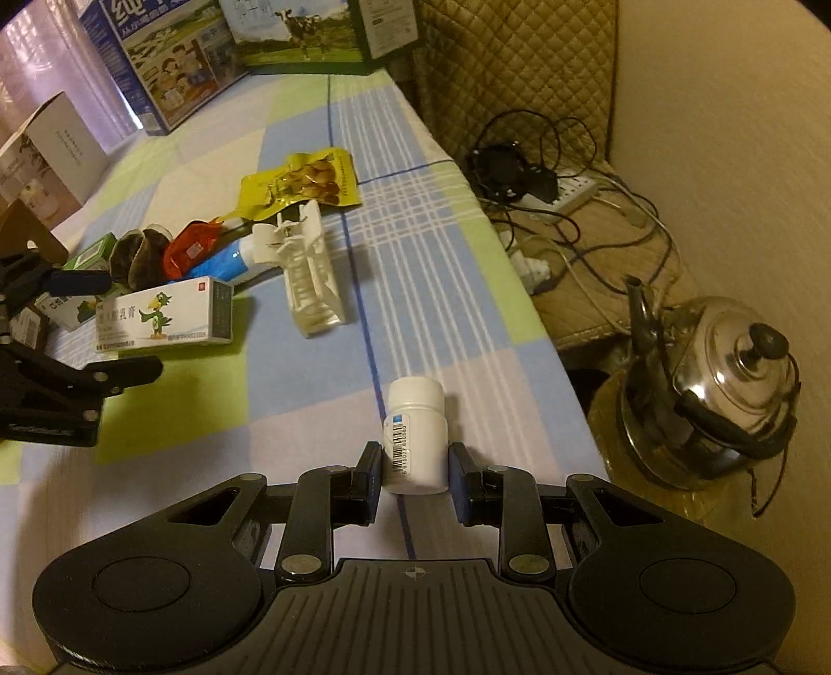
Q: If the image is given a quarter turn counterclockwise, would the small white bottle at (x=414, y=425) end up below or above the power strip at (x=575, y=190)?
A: Below
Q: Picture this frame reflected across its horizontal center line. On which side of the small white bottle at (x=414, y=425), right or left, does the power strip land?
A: Right
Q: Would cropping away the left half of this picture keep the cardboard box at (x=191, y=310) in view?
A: No
